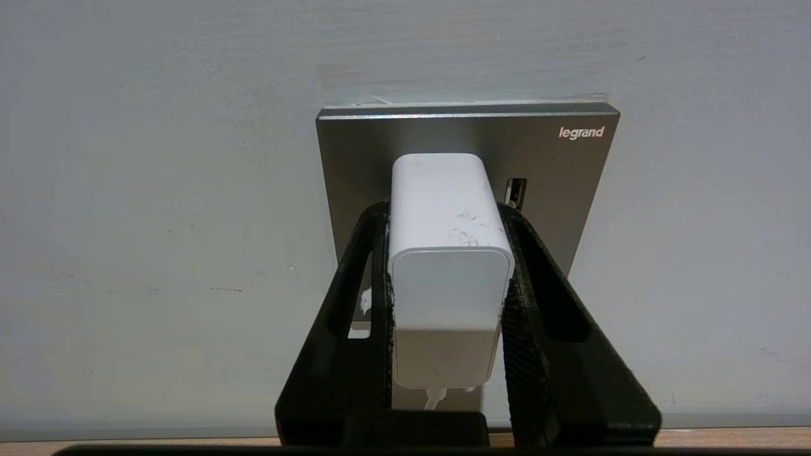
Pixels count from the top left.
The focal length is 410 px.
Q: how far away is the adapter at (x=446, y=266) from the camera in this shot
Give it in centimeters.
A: around 9.8 cm
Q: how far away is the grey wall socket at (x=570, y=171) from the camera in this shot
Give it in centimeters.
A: around 13.7 cm
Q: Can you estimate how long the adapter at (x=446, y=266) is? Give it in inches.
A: around 2.9 in
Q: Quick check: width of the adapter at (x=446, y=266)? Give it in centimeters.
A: around 2.9 cm
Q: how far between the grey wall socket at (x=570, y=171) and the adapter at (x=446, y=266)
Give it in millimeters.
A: around 67 mm
